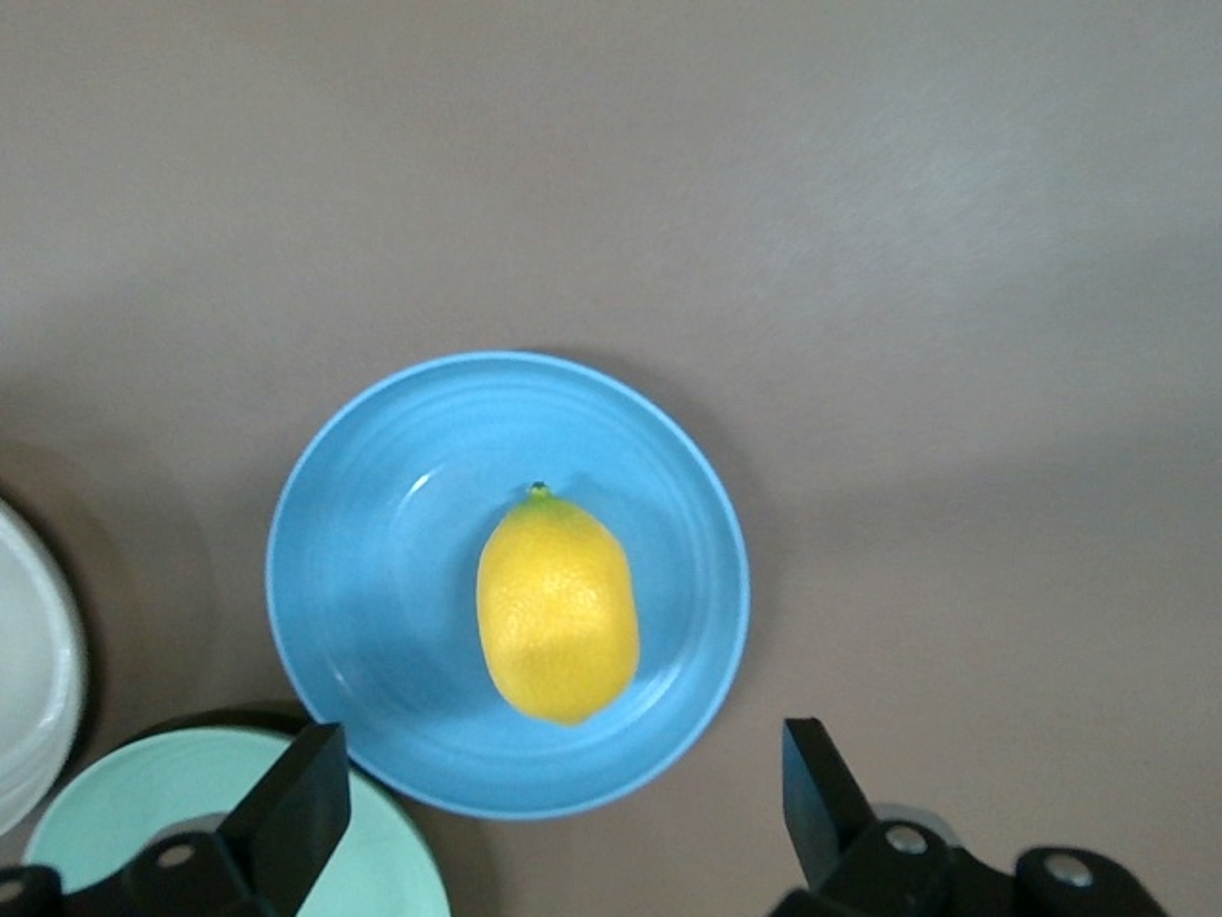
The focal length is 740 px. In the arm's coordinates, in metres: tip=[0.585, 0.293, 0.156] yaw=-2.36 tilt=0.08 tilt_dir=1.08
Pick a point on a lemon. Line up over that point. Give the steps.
Lemon: pixel (558, 608)
Spot straight below the gripper: (602, 594)
Offset right in the image: about -0.015 m
Offset up in the image: about -0.004 m
Image right, in the arm's axes = (cos(yaw), sin(yaw)) = (cos(-2.36), sin(-2.36)) = (-0.710, -0.704)
Image up, in the arm's axes = (-sin(yaw), cos(yaw)) = (0.704, -0.710)
Move = offset right * image right + offset up * image up = -0.015 * (-0.710, -0.704) + (-0.004) * (0.704, -0.710) = (0.008, 0.013) m
Goal = tip + move = (0.585, 0.293) + (0.008, 0.013) = (0.593, 0.306) m
Length of the move = sqrt(0.008^2 + 0.013^2) = 0.015 m
Lined up before moving (within 0.02 m)? 0.015 < 0.02, so yes
